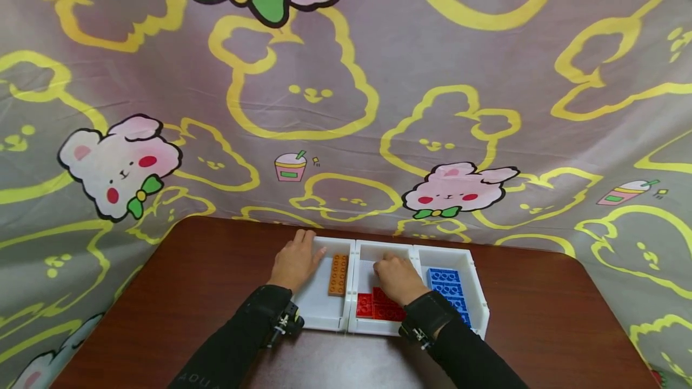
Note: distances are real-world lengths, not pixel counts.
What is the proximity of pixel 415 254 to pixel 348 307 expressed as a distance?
17.8 cm

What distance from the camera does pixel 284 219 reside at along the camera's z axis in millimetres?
631

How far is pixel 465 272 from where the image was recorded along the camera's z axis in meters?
0.521

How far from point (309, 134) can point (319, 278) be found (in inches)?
13.48

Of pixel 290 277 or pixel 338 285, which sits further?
pixel 338 285

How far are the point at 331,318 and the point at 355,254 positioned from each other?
13.4cm

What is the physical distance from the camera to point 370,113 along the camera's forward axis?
1.185 feet

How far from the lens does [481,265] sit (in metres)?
0.615

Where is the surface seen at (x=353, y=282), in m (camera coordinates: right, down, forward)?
(0.004, 0.179, 0.477)

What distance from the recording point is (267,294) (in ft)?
1.282

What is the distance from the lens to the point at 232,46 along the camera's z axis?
294 mm

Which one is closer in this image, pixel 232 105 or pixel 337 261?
pixel 232 105

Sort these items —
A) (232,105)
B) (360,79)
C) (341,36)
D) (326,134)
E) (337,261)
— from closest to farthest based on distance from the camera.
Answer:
1. (341,36)
2. (360,79)
3. (232,105)
4. (326,134)
5. (337,261)

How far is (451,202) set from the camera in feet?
1.756

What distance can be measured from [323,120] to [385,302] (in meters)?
0.386

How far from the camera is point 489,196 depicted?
519 mm

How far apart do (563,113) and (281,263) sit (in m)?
0.506

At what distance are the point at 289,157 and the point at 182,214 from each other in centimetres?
38.4

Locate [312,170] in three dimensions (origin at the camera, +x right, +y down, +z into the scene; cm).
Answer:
(-7.0, -4.9, 46.9)

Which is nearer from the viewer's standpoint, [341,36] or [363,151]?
[341,36]

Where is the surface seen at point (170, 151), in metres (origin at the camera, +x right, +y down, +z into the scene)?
(-0.339, -0.090, 0.484)

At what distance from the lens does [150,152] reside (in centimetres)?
46.9

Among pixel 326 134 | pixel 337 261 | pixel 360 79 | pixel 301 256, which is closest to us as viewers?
pixel 360 79
